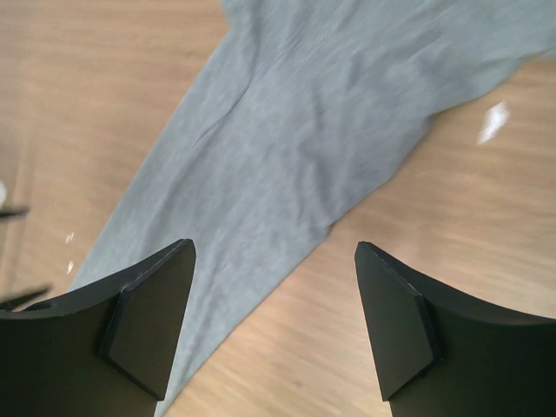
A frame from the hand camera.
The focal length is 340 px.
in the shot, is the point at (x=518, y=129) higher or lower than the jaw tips higher
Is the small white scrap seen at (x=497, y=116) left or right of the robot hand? right
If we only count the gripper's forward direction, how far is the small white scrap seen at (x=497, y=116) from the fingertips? approximately 12.9 centimeters
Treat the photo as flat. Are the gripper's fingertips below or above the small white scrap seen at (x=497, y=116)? below
